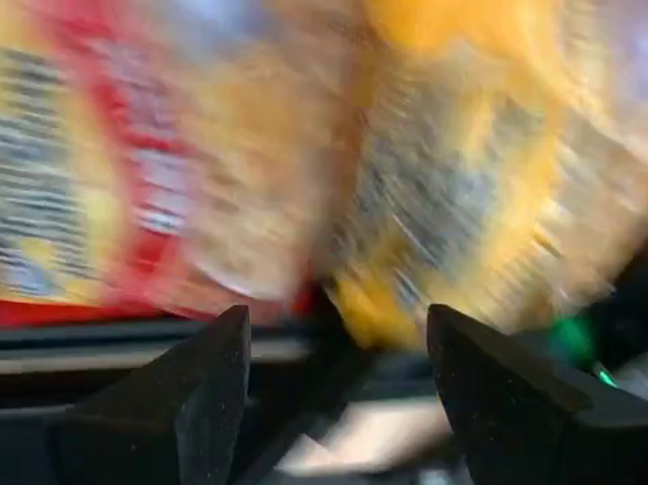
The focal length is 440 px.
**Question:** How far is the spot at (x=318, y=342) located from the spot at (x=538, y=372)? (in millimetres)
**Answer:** A string stretched from the spot at (x=318, y=342) to the spot at (x=538, y=372) would measure 108 millimetres.

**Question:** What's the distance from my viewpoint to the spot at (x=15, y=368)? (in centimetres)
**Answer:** The distance between the lens and the spot at (x=15, y=368) is 16.1 centimetres.

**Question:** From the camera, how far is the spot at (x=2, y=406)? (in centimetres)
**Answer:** From the lens, the spot at (x=2, y=406) is about 16.9 centimetres away.

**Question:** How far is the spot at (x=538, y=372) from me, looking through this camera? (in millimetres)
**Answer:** Measured from the camera, the spot at (x=538, y=372) is 72 millimetres away.

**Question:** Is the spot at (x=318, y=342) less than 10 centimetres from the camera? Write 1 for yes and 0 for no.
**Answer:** 0

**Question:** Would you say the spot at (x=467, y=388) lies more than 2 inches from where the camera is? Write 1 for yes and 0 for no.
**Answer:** 1

